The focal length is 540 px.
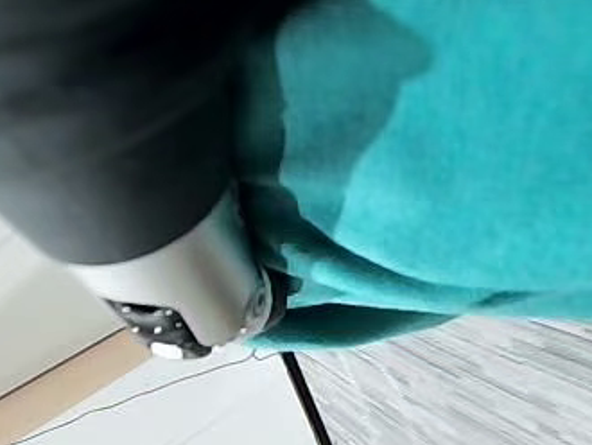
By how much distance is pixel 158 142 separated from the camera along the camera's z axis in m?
0.120

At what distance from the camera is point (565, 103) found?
94mm

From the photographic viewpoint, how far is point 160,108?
0.383 feet

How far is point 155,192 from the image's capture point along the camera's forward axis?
12.7 cm

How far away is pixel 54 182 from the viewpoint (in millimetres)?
119

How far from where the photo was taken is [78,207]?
0.114m
